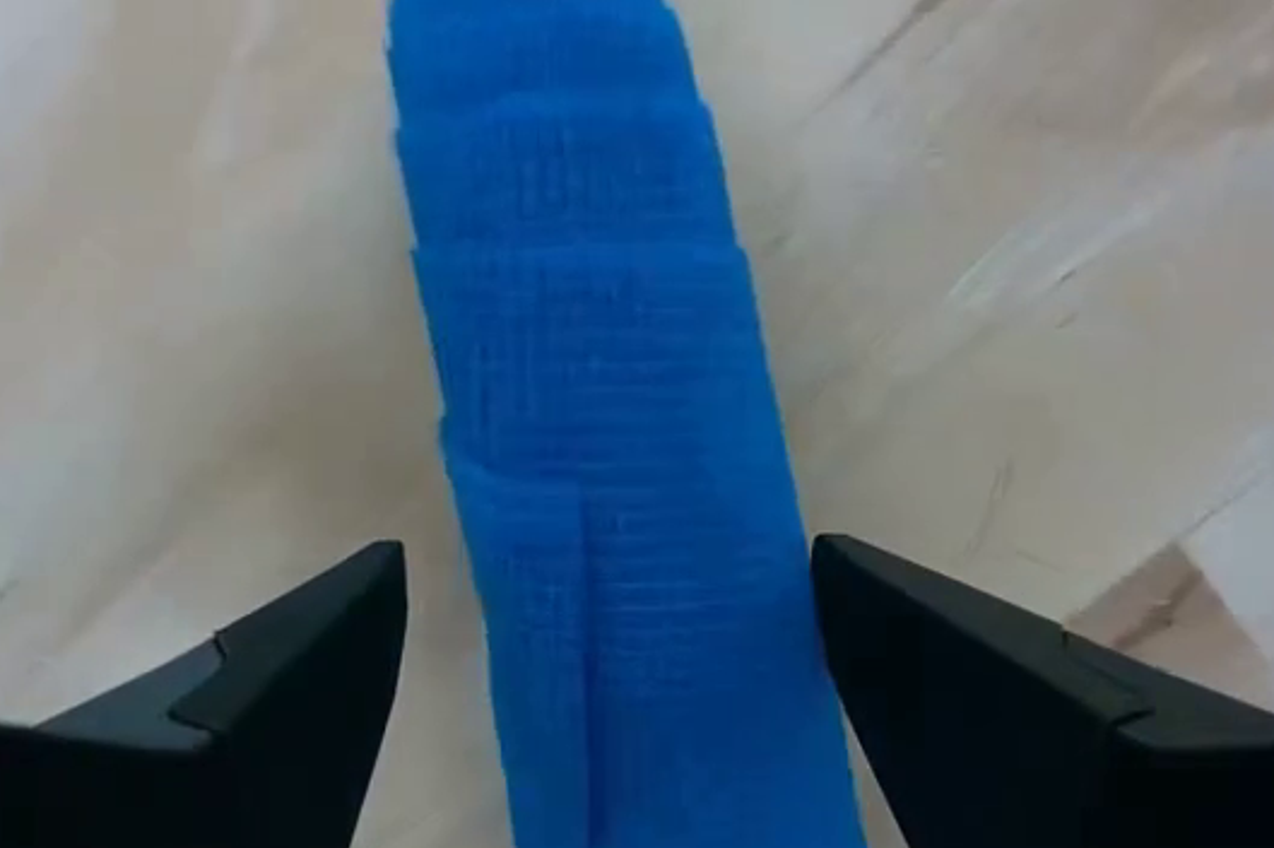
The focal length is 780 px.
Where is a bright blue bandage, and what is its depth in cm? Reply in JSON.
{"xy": [598, 410], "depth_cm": 9.9}
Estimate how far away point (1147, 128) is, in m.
0.11
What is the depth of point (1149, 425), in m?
0.12
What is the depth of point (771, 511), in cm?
10.4
